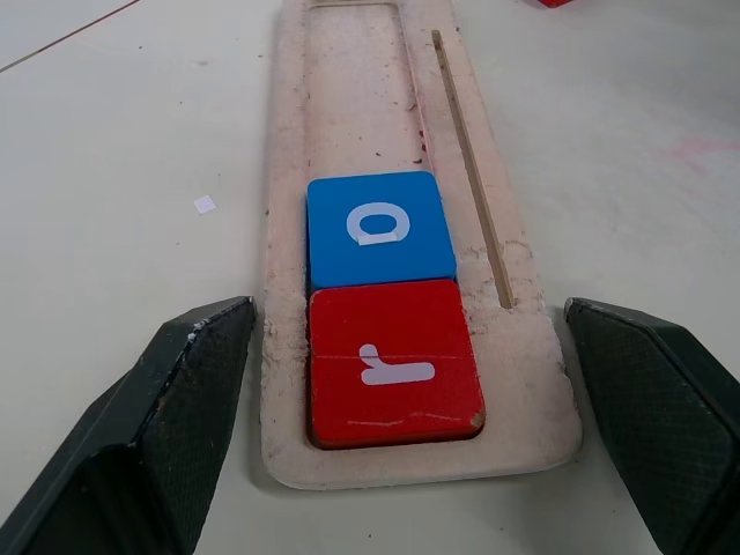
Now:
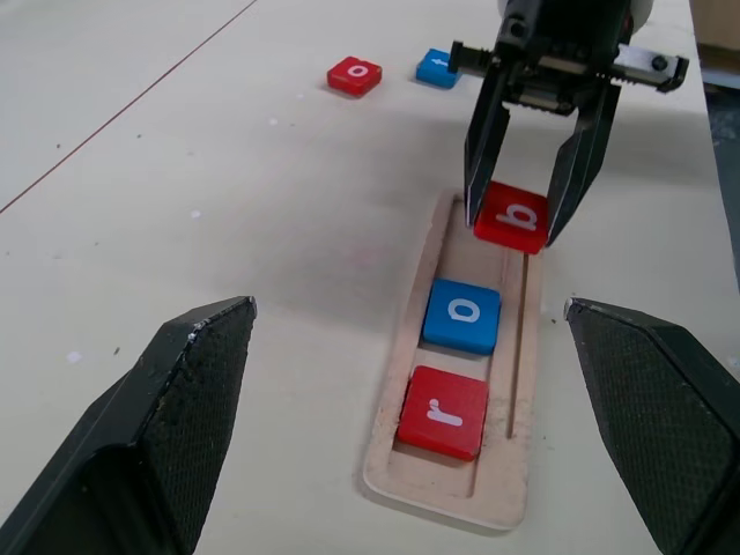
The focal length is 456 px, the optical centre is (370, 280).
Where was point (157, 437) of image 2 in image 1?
on the gripper
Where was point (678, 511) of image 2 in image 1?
on the gripper
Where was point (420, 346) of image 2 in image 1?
moved
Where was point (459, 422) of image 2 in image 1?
moved
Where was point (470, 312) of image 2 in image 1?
moved
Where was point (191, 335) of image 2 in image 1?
on the gripper
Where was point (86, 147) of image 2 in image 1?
out of view
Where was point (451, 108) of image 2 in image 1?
out of view
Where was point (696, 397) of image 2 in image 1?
on the gripper
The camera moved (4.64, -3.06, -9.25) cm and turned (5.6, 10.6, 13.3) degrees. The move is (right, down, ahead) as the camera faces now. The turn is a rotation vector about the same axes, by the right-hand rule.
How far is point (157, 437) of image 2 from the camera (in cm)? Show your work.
In image 1: it moves with the camera, so can't triangulate
Depth ≈ 6.1 cm
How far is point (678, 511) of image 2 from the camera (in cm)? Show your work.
In image 1: it moves with the camera, so can't triangulate
Depth ≈ 6.7 cm
